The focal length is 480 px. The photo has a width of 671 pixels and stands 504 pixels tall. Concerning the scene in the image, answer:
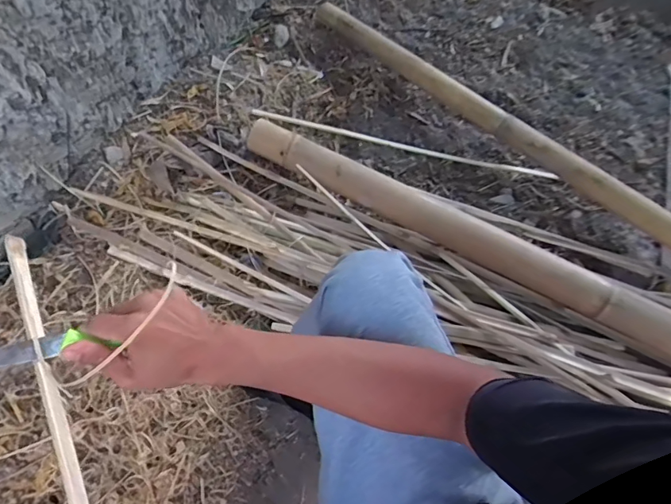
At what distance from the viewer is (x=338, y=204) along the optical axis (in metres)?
1.070

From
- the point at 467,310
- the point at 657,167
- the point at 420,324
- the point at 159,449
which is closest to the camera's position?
the point at 420,324

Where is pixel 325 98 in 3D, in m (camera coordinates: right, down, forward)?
(-0.030, -0.416, 1.303)

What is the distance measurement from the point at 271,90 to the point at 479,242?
64.0cm

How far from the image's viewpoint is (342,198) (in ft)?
3.686

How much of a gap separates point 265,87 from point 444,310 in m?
0.714

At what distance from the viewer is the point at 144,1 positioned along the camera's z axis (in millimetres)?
981

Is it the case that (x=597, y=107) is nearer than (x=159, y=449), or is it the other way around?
(x=159, y=449)

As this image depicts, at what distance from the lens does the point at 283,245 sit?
3.311 feet

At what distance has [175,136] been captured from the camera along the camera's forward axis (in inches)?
43.14

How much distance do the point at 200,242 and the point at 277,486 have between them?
0.495 metres

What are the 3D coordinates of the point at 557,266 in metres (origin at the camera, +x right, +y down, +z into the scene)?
(0.451, 0.030, 1.000)

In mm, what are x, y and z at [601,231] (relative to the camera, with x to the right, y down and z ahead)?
(662, -50, 1233)

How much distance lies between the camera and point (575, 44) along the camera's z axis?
1728 mm

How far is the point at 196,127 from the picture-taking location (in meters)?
1.117

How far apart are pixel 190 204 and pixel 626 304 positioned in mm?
932

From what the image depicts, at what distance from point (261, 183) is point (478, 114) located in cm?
60.9

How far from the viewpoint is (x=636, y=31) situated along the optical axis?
1.905m

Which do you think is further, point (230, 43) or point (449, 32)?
point (449, 32)

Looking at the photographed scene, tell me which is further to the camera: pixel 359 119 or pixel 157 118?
pixel 359 119

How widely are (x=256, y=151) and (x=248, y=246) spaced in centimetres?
25.6

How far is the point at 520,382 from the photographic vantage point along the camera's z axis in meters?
0.411

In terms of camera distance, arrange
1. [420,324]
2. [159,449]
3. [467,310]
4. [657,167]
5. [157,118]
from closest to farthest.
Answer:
[420,324] < [159,449] < [467,310] < [157,118] < [657,167]
